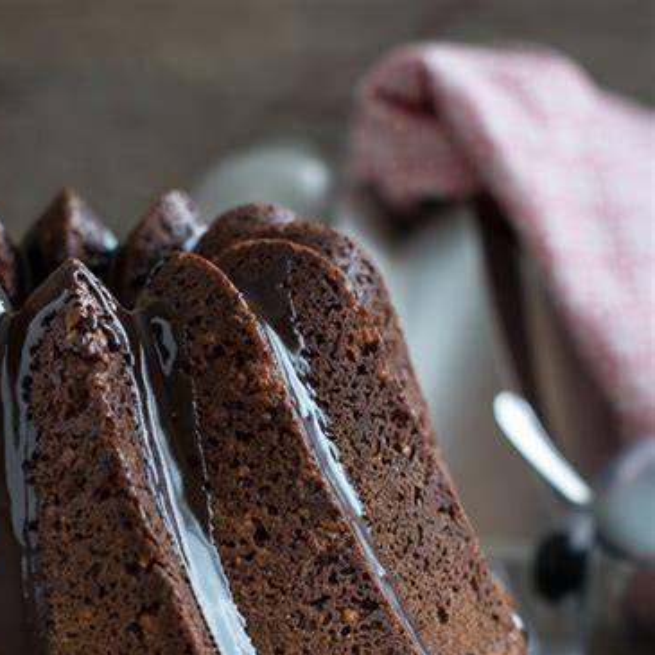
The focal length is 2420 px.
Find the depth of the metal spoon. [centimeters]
75.1
